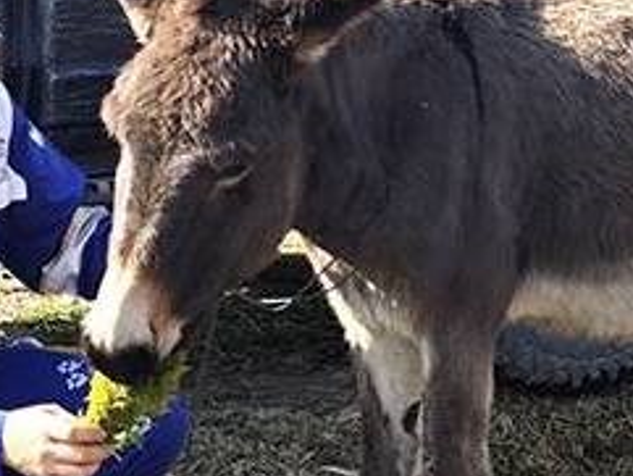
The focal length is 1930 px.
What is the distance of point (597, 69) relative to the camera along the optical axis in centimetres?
429

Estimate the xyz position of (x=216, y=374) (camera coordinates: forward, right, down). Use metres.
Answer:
(6.41, -0.33, 0.45)

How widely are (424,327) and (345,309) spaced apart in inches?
10.1

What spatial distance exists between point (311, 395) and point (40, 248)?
77.3 inches

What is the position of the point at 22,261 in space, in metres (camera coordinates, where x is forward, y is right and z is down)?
(4.30, -0.65, 0.05)

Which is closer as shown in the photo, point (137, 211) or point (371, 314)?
point (137, 211)

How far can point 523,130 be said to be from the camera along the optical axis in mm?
4160

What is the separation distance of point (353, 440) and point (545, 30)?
1.67 m

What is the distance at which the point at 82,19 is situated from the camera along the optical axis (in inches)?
219

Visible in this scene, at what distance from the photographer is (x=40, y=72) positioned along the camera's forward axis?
5.57 meters

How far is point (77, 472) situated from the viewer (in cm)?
351

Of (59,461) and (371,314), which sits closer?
(59,461)

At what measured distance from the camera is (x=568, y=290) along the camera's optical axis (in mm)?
4220

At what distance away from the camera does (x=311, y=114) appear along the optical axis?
378 centimetres

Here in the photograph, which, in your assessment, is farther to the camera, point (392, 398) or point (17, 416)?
point (392, 398)

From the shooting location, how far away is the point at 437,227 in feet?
13.0

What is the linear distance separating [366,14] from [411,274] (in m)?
0.54

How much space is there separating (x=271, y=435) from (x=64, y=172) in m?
1.56

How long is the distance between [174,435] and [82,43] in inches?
71.2

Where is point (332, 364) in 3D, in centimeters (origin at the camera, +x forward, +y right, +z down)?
(651, 5, 43)

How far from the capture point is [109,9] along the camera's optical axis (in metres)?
5.61
